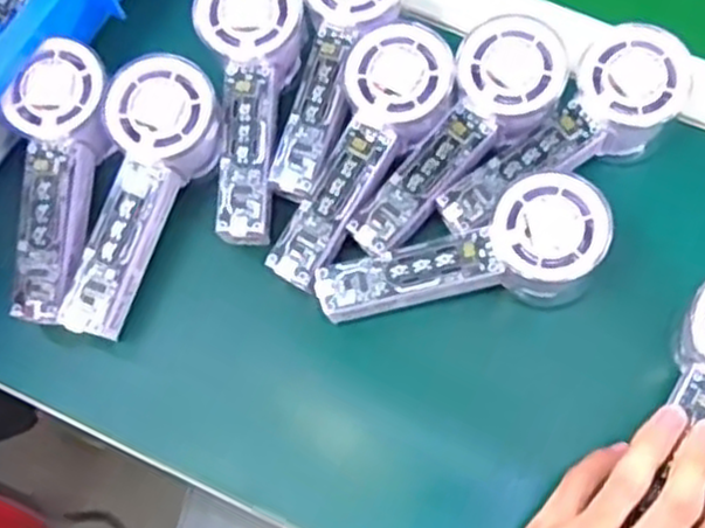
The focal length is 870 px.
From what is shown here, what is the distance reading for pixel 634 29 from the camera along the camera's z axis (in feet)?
1.495

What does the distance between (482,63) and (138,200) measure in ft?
0.639

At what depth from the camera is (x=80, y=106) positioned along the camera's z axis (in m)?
0.469

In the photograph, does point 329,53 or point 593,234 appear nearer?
point 593,234

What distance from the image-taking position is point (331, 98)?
47.4 centimetres

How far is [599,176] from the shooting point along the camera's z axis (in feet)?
1.624

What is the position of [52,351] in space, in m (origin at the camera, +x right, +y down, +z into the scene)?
(-0.171, 0.050, 0.504)

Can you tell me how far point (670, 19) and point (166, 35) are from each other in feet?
2.067

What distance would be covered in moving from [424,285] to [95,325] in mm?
172

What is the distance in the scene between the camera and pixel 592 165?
1.624ft

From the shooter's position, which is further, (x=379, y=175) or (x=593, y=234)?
(x=379, y=175)

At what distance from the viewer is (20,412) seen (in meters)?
0.811

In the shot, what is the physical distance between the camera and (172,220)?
492 millimetres

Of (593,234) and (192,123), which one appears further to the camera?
(192,123)

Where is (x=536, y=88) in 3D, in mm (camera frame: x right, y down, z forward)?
(96, -92, 451)

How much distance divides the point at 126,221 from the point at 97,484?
3.108 feet

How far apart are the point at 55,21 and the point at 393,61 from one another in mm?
189

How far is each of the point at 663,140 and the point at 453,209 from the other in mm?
137

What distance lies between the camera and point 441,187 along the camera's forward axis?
1.506 feet

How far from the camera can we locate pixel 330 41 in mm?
478

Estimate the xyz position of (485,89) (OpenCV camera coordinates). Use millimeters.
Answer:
(70, -92, 454)
